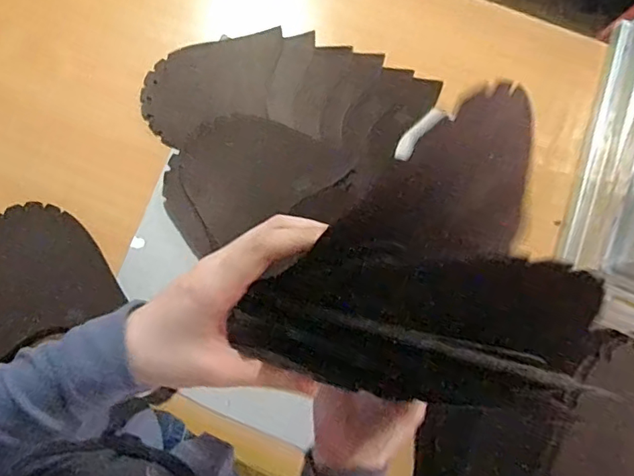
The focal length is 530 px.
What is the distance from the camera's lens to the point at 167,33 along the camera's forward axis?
0.85 meters

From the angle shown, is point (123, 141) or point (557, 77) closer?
point (123, 141)

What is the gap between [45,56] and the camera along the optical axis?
741mm

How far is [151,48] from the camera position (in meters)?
0.84

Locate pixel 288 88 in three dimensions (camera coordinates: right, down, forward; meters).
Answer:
(-0.048, -0.228, 0.788)

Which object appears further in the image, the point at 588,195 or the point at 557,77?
the point at 557,77

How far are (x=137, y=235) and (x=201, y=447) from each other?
337 millimetres

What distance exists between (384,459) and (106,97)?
0.66 meters

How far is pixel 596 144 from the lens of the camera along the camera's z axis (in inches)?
33.29

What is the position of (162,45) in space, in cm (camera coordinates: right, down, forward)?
(-26.8, -33.0, 84.6)

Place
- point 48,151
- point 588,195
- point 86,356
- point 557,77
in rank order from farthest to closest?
point 557,77 > point 588,195 > point 48,151 > point 86,356

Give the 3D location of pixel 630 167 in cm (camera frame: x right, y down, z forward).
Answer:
(38.2, -9.4, 75.9)

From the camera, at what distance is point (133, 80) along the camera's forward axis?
81.4cm

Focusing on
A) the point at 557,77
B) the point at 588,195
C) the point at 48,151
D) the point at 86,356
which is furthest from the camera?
the point at 557,77

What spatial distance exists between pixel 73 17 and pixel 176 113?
0.24 m

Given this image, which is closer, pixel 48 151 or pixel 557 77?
pixel 48 151

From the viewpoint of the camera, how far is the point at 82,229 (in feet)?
2.33

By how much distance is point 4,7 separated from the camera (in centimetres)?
70.9

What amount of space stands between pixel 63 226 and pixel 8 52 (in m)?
0.29

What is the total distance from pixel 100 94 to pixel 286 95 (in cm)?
30.1

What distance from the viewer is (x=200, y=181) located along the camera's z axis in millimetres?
750

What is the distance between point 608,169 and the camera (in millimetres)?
803

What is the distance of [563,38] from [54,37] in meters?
0.81
